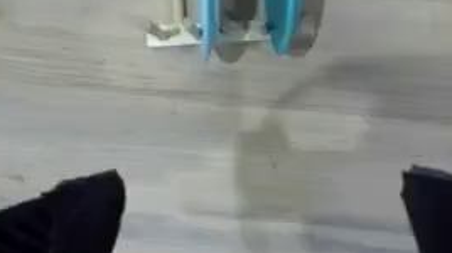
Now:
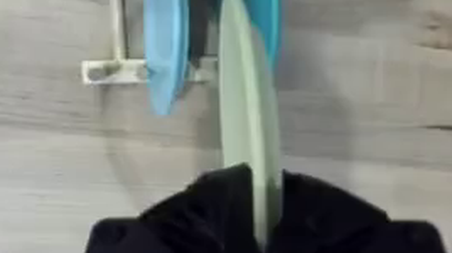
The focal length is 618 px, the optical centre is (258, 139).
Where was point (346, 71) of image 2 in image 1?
[392, 31]
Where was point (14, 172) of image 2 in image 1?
[91, 129]
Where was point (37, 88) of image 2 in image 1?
[111, 54]
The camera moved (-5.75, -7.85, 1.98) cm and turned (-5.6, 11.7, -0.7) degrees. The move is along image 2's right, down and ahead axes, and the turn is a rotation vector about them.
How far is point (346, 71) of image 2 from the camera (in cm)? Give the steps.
In image 1: (392, 31)
Lens distortion: small
With the camera's turn undone = (392, 31) rotated by (5.6, -11.7, 0.7) degrees = (267, -29)
Disparity in y = -29 - 71 = -100 px
Pixels from centre = -29 - 139 = -168 px
Depth = (focal length * move down - pixels from centre * move ahead) / disparity = (618 * (-7.85) - (-168) * 1.98) / (-100) = (-4851.3 - (-332.64)) / (-100) = -4518.66 / (-100) = 45.2 cm
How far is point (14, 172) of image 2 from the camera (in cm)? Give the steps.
In image 1: (91, 129)
Lens distortion: small
With the camera's turn undone = (91, 129) rotated by (5.6, -11.7, 0.7) degrees = (-56, 62)
Disparity in y = 62 - 172 = -110 px
Pixels from centre = 62 - 139 = -77 px
Depth = (focal length * move down - pixels from centre * move ahead) / disparity = (618 * (-7.85) - (-77) * 1.98) / (-110) = (-4851.3 - (-152.46)) / (-110) = -4698.84 / (-110) = 42.7 cm
